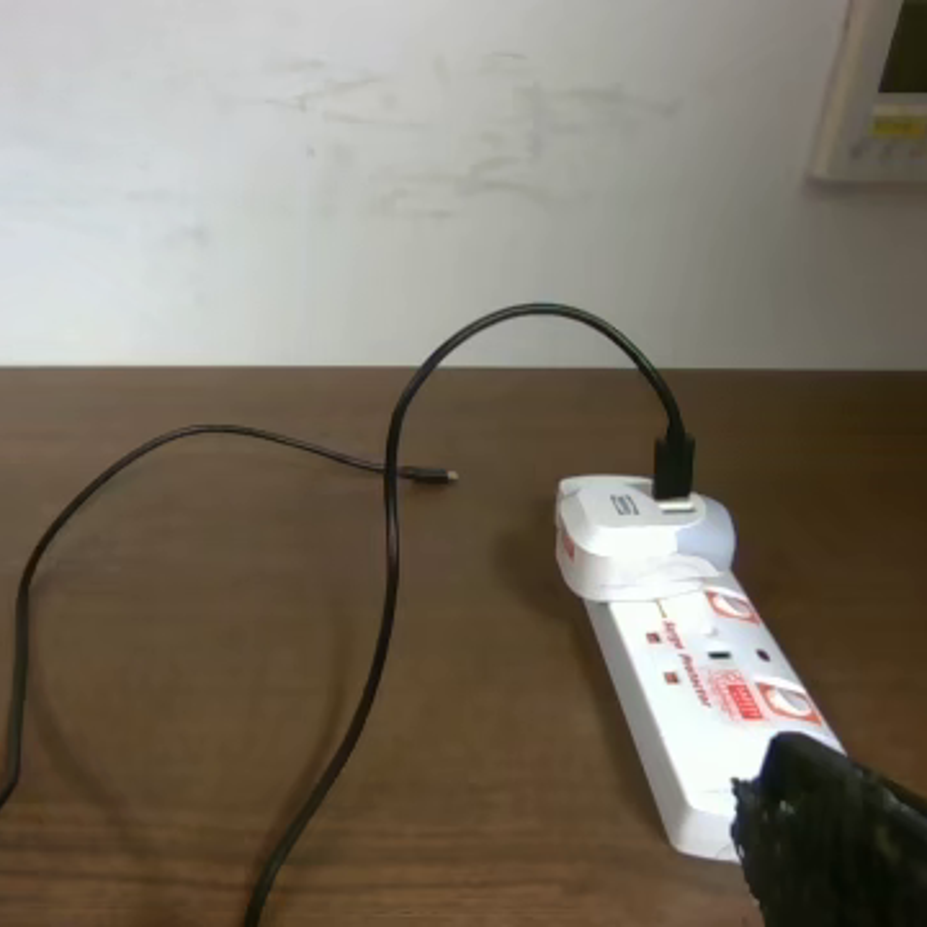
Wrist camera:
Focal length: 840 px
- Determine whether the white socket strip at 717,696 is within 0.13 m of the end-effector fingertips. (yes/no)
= No
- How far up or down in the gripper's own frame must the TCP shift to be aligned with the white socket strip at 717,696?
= Down: 0.133 m
